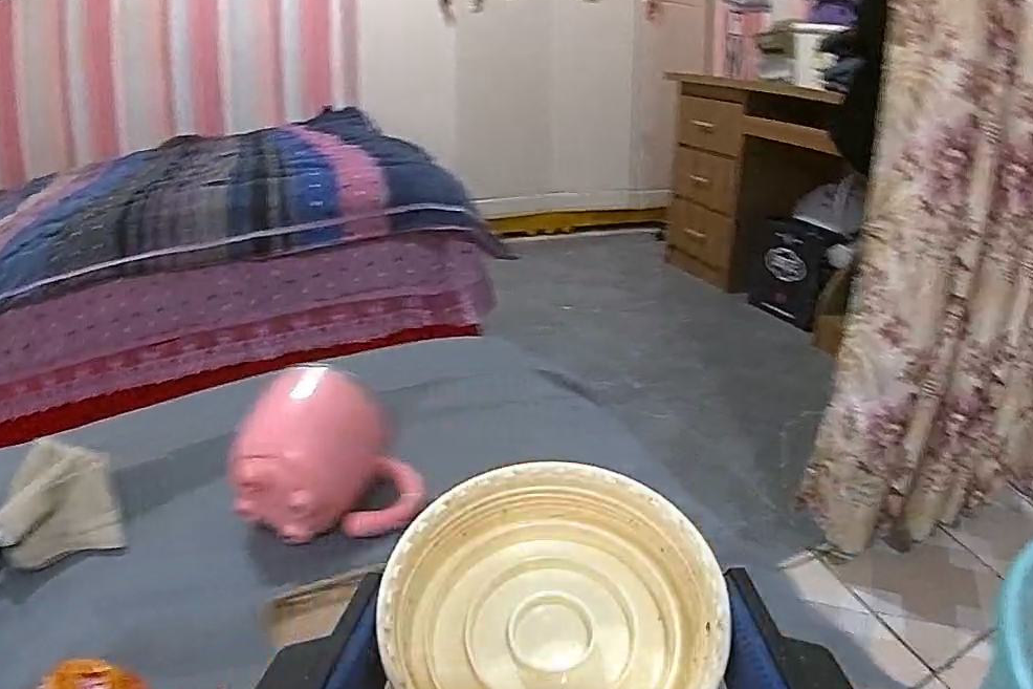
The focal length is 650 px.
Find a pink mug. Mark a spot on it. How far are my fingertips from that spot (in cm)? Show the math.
Where the fingertips would meet: at (550, 593), depth ≈ 13.1 cm
Pink mug: at (310, 455), depth ≈ 30.3 cm
Forward = object depth − fingertip depth = 30.3 − 13.1 = 17.2 cm
Right of the fingertips ≈ -11.8 cm
Down from the fingertips ≈ -2.0 cm
Total distance = √(forward² + right² + down²) = √(17.2² + (-11.8)² + (-2.0)²) = 21.0 cm
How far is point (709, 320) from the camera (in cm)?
191.3
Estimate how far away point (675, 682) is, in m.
0.100
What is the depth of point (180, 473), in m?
0.356
